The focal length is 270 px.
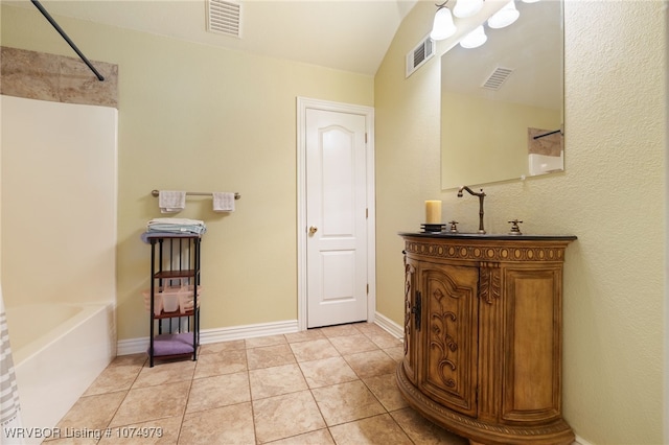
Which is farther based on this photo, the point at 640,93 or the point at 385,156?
the point at 385,156

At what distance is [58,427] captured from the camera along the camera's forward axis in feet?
4.32

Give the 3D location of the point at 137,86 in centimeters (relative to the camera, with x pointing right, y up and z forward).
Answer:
(-153, 106, 213)

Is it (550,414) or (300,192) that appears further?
(300,192)

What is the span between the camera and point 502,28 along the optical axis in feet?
5.00

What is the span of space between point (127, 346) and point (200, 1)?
8.68ft

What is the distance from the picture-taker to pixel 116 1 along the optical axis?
198cm

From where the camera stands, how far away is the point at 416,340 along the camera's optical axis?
142 cm

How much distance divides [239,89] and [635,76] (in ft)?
8.04

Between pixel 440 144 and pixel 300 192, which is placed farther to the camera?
pixel 300 192

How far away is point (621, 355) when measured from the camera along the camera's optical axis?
103 centimetres

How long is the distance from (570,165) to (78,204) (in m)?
2.98

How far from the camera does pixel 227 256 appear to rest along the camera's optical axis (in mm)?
2348

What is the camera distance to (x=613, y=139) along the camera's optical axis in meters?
1.05

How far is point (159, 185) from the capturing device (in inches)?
85.3

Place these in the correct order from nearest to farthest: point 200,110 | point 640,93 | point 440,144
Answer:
point 640,93 → point 440,144 → point 200,110

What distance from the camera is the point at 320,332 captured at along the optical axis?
8.23 feet

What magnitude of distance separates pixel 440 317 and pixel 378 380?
0.73 metres

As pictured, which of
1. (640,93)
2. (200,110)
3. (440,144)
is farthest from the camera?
(200,110)

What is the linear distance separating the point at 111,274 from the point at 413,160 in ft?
8.09

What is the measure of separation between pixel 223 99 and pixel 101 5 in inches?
38.0

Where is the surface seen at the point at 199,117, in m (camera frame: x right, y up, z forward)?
(-1.12, 0.87, 2.27)

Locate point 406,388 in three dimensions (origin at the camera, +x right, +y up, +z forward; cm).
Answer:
(37, -86, 142)
